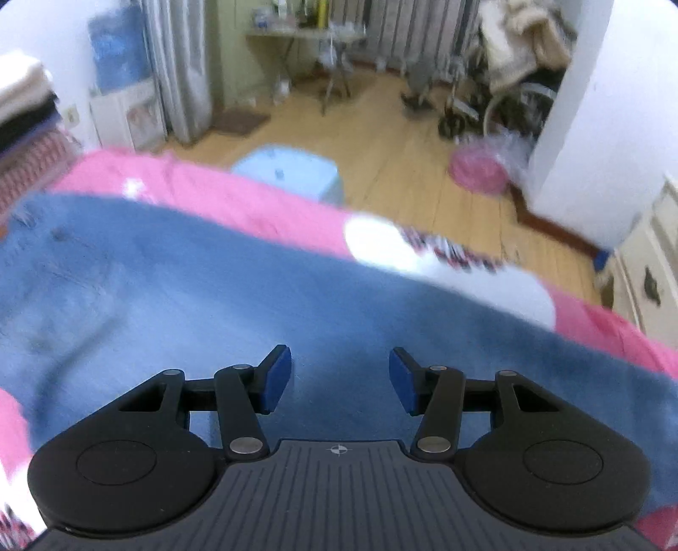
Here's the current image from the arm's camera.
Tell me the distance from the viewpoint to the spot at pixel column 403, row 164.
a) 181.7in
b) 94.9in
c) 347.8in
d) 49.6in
d)
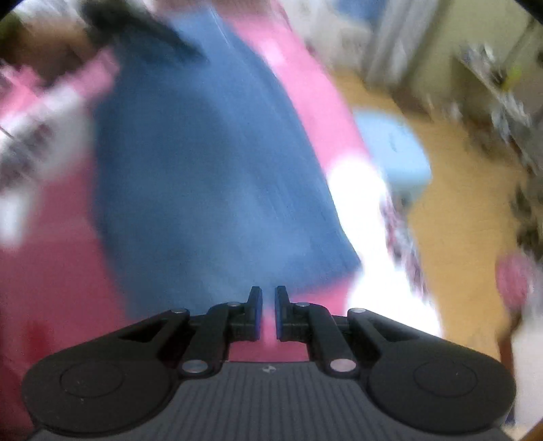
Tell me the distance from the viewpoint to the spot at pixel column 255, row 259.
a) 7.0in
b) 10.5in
a)
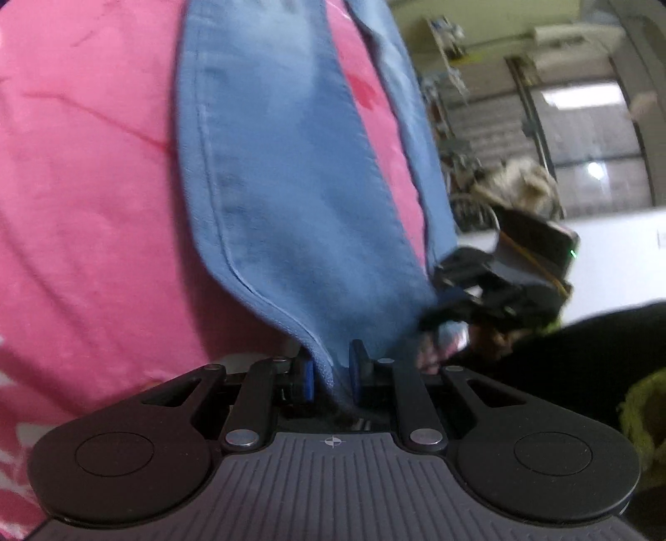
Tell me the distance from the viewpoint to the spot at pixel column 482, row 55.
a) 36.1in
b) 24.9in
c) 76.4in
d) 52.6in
c)
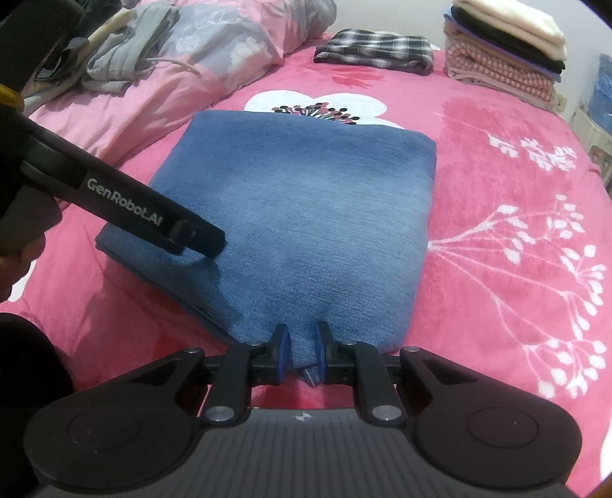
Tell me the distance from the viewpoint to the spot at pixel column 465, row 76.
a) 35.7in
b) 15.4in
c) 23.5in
b)
